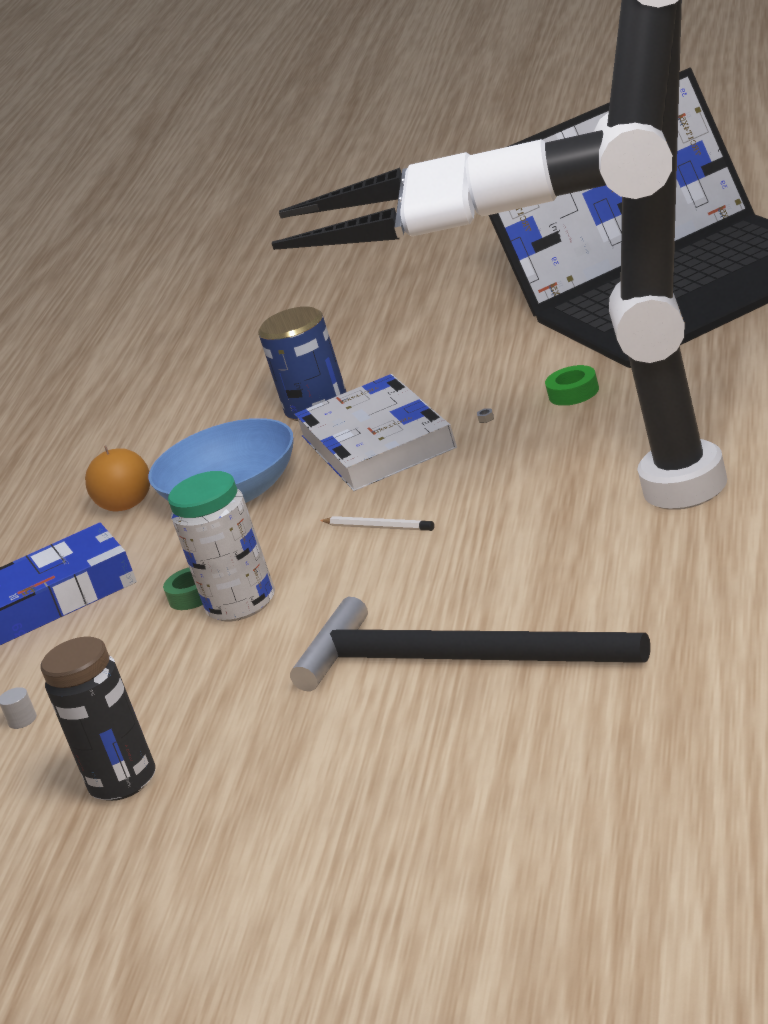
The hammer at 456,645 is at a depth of 1.80m.
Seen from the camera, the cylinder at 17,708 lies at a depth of 1.91m.
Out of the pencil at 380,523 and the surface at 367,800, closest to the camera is the surface at 367,800.
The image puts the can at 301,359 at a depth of 2.29m.
